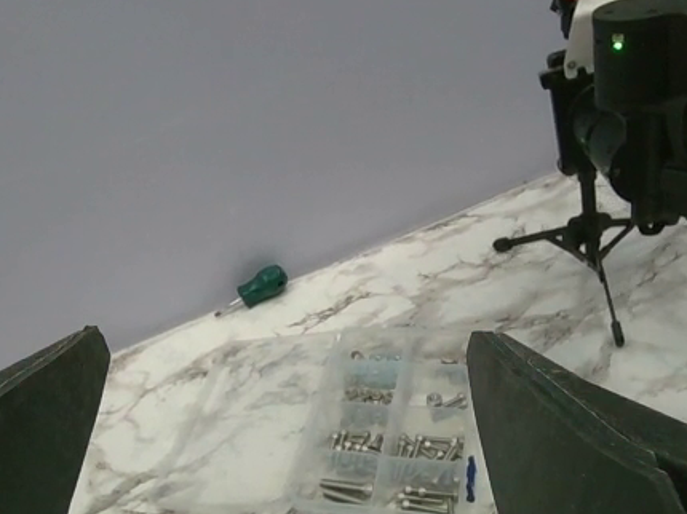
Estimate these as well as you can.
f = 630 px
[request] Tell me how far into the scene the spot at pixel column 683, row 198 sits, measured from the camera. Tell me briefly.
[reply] The distance from the camera to the spot at pixel column 683, row 198 is 39.3 centimeters.
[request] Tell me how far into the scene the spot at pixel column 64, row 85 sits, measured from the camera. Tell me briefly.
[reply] The distance from the camera to the spot at pixel column 64, row 85 is 57.6 centimeters.
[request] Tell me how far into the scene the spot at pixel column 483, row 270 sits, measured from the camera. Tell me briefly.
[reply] The distance from the camera to the spot at pixel column 483, row 270 is 72.5 centimeters.
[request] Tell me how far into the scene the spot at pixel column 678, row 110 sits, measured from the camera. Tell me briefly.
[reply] The distance from the camera to the spot at pixel column 678, row 110 is 37.8 centimeters.
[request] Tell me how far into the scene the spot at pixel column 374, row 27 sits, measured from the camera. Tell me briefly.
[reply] The distance from the camera to the spot at pixel column 374, row 27 is 67.4 centimeters.
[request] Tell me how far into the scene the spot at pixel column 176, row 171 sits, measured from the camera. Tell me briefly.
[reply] The distance from the camera to the spot at pixel column 176, row 171 is 65.9 centimeters.
